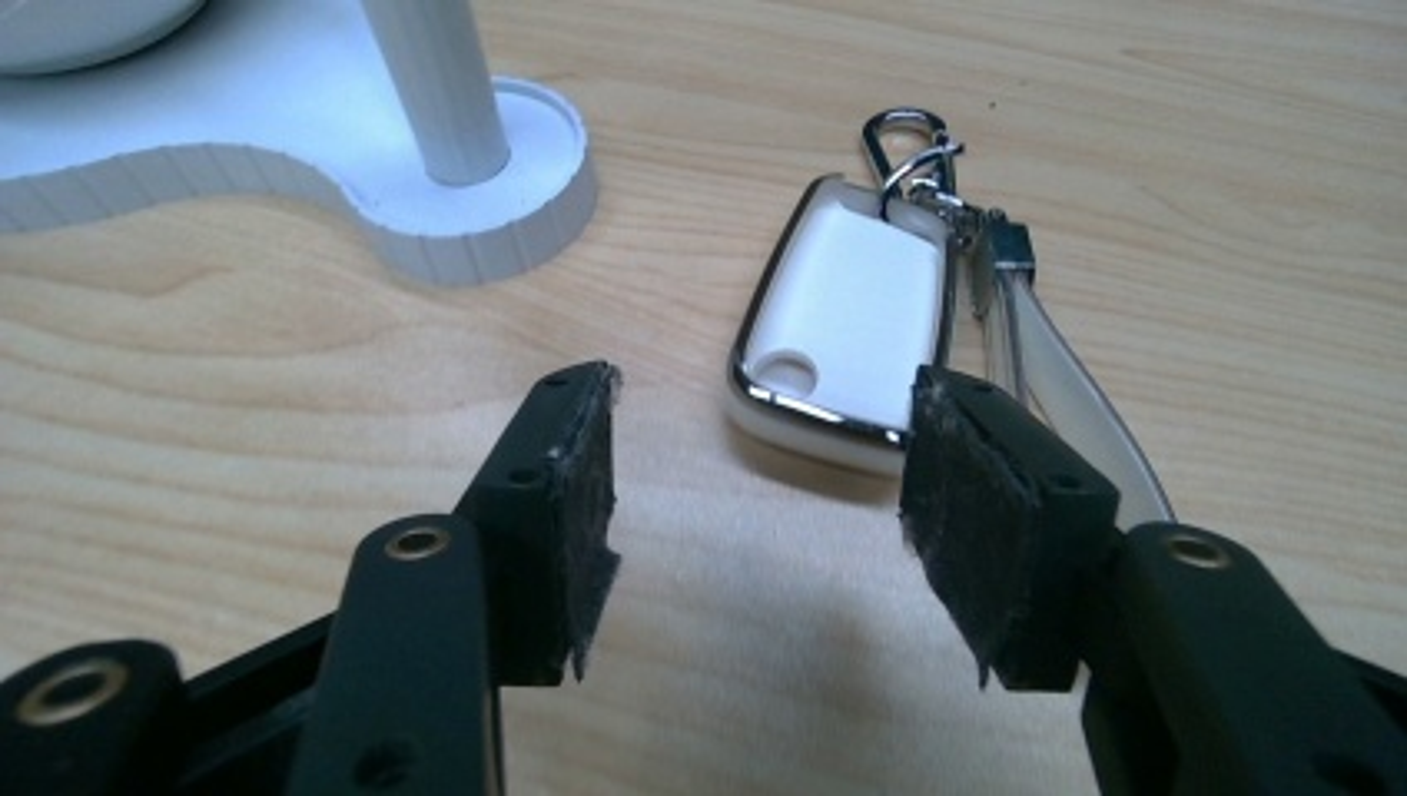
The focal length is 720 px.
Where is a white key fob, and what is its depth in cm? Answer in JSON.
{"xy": [841, 330], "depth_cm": 14.5}
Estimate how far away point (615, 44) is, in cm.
22.0
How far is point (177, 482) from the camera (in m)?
0.140
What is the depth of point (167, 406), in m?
0.150
